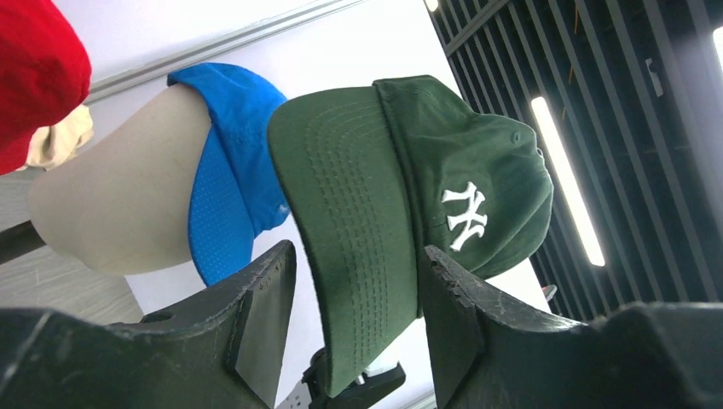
fingertips to the red hat, forward component along the approach axis only, in mm?
260
From the jaws, how far left or right is the red hat, in mm? Count right as positive.
-307
